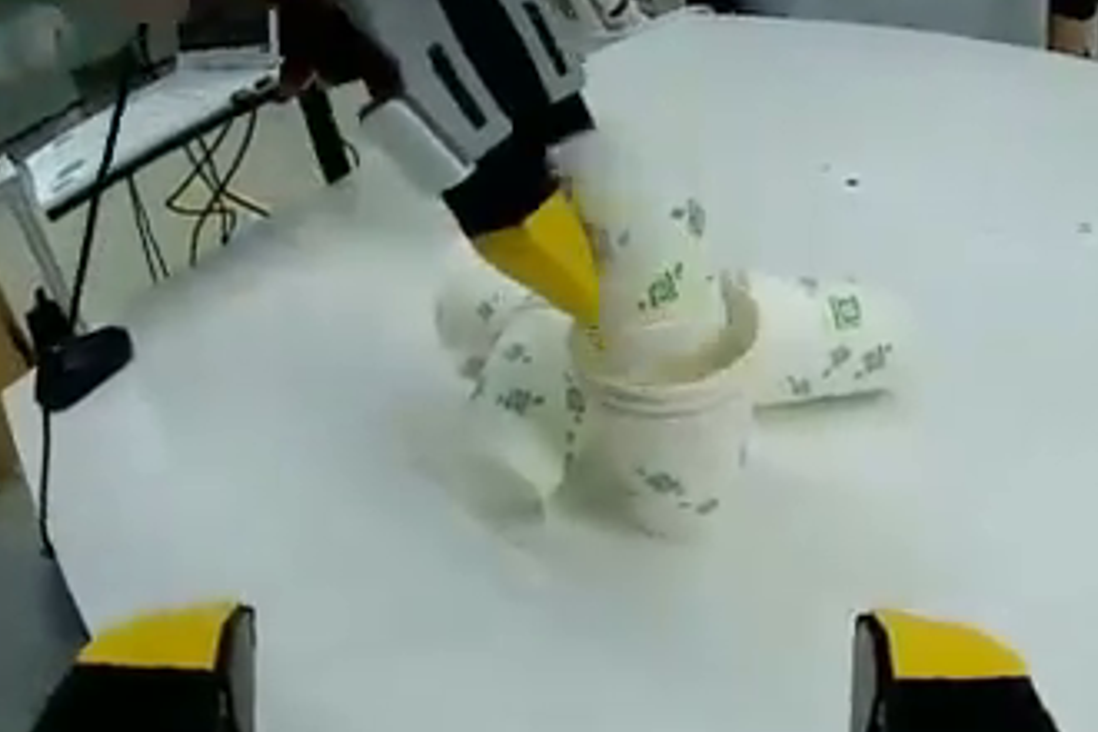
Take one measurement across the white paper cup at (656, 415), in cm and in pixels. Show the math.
Actual span ≈ 6.3 cm
Endpoints: (590, 421), (749, 407)
Span in pixels = √((749 − 590)² + (421 − 407)²) = 160 px
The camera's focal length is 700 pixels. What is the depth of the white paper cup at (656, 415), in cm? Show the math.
Distance = focal length × actual span / span in pixels = 700 × 6.3 / 160 = 27.6 cm
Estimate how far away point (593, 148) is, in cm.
22.2
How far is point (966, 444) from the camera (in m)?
0.295
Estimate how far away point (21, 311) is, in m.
1.881
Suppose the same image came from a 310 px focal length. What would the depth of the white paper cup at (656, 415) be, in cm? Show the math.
Distance = focal length × actual span / span in pixels = 310 × 6.3 / 160 = 12.2 cm
